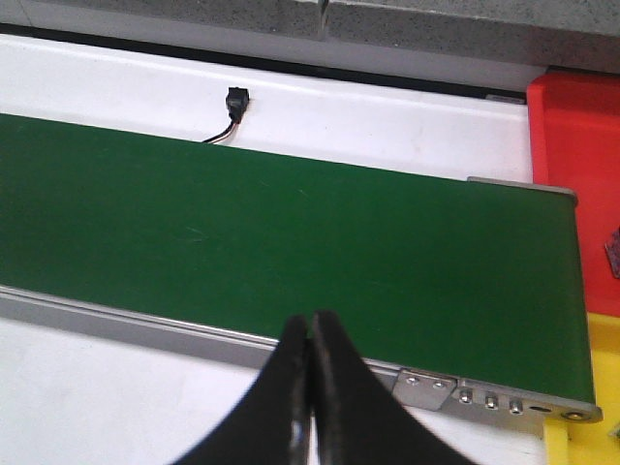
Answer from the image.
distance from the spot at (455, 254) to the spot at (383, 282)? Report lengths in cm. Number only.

5.4

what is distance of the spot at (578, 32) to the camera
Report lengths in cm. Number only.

41.1

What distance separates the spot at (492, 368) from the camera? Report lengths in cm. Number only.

28.1

